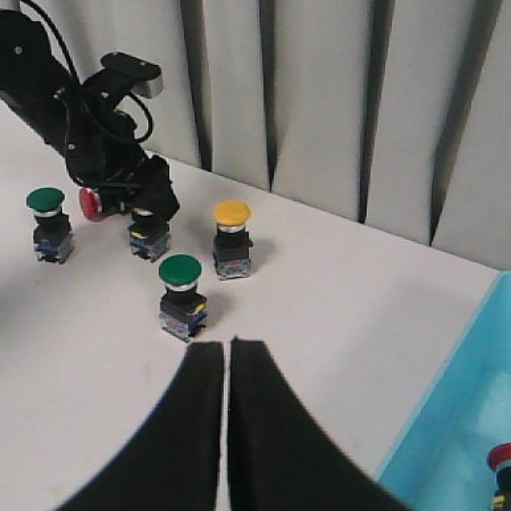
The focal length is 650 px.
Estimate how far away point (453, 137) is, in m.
0.639
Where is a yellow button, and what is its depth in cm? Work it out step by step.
Position in the image: (232, 212)
Endpoints: (213, 213), (249, 213)
Span in pixels = 249 - 213 = 36 px
Real span ≈ 3.5 cm
Distance from the camera = focal length * real span / span in pixels = 650 * 3.5 / 36 = 63.2 cm
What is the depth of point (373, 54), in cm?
64.4
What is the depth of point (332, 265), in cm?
69.9
